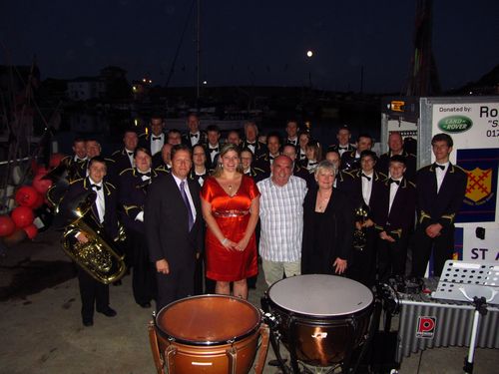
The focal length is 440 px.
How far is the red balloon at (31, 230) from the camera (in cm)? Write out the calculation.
Edges: (28, 225), (35, 237)
True size ≈ 24.4 cm
Size in the image = sqrt((35 - 28)^2 + (237 - 225)^2) = 14 px
Distance = focal length * true size / size in the image = 440 * 24.4 / 14 = 766.9 cm
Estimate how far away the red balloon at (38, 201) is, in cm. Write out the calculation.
Edges: (39, 192), (35, 209)
True size ≈ 32.6 cm
Size in the image = sqrt((39 - 35)^2 + (209 - 192)^2) = 17 px
Distance = focal length * true size / size in the image = 440 * 32.6 / 17 = 843.8 cm
